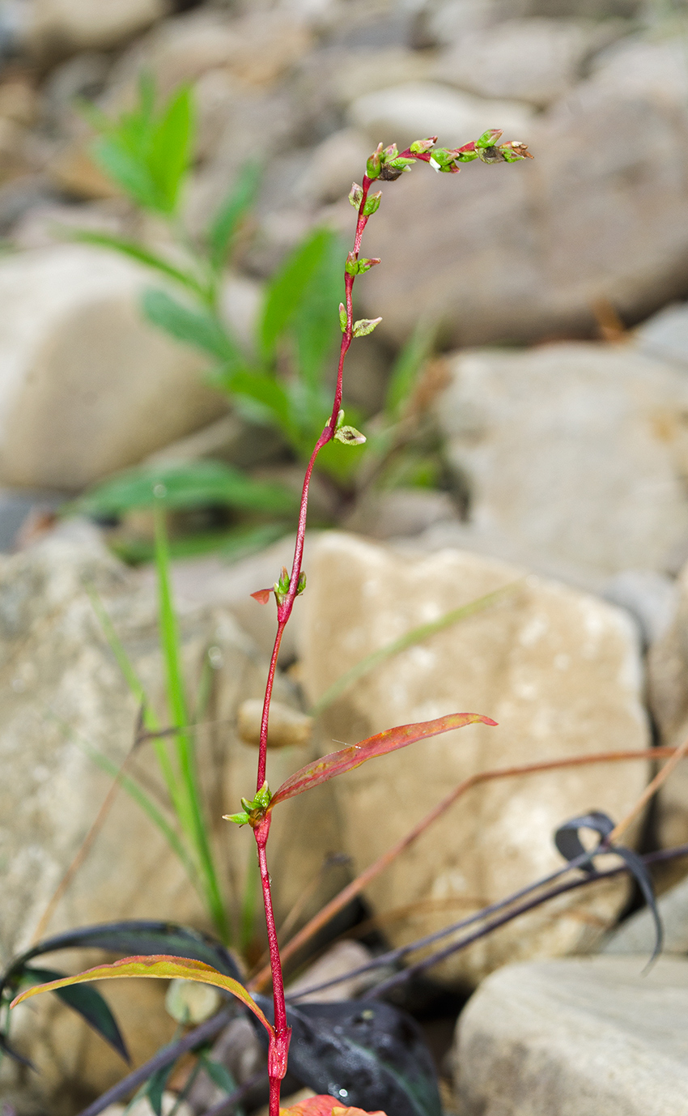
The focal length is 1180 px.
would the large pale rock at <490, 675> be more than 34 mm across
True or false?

true

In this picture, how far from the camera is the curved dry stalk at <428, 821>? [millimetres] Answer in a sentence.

I'd estimate 185 mm.

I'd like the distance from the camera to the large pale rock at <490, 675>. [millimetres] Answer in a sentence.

The large pale rock at <490, 675> sits about 239 mm away.

